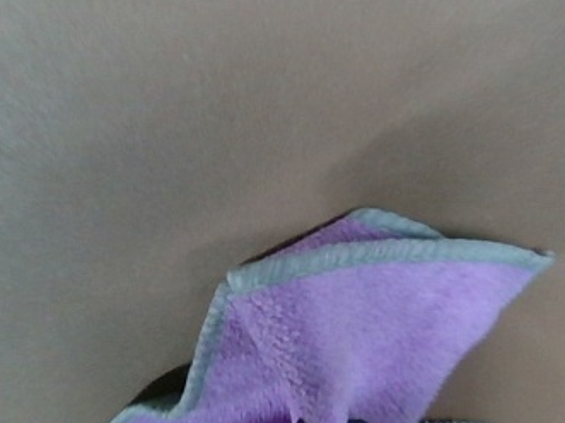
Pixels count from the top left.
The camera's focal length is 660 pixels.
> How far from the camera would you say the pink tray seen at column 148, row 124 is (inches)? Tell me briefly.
I can't see the pink tray here.
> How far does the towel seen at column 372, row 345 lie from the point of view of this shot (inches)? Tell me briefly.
The distance between the lens and the towel seen at column 372, row 345 is 6.4 inches.
